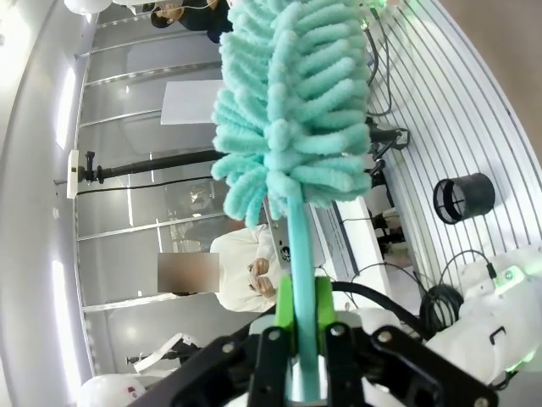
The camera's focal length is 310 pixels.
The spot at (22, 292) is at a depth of 1.70 m.
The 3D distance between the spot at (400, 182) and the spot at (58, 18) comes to 3.55 m.
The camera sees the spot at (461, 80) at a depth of 0.44 m.
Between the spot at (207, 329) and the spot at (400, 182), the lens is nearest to the spot at (400, 182).
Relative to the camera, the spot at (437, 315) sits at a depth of 0.58 m.
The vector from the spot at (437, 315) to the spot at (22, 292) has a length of 2.45 m.
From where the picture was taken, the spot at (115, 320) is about 2.42 m away.
